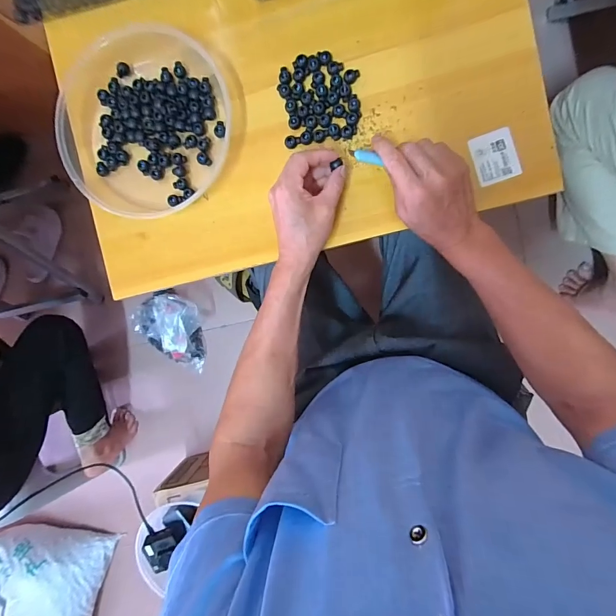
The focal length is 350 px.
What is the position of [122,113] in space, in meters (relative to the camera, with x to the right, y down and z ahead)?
(-0.246, -0.258, 0.466)

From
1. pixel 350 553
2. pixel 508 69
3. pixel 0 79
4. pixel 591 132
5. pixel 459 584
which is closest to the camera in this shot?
pixel 459 584

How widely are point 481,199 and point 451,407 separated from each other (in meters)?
0.264

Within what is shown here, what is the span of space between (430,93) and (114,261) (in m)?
0.474

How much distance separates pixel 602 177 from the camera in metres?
0.632

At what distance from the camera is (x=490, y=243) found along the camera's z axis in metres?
0.392

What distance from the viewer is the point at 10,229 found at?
3.413 ft

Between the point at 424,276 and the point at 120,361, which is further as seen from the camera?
the point at 120,361

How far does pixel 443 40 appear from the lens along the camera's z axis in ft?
1.399

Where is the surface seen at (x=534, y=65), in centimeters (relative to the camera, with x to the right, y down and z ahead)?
(26.6, -28.4, 41.3)

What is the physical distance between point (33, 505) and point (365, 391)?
938 millimetres

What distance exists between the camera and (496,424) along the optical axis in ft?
1.097

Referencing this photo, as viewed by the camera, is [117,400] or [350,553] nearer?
[350,553]

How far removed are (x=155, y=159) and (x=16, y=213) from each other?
2.884 ft

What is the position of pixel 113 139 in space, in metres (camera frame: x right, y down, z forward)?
(-0.261, -0.225, 0.472)

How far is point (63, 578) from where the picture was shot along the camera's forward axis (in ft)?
3.343

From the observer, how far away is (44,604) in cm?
99.3

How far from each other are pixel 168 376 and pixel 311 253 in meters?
0.893

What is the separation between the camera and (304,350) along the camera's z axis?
556 millimetres

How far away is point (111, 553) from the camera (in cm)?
109.6

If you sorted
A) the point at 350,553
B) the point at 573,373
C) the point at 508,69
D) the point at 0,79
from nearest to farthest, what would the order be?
the point at 350,553, the point at 573,373, the point at 508,69, the point at 0,79

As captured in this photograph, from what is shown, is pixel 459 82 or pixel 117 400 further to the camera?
pixel 117 400

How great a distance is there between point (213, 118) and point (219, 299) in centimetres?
61.0
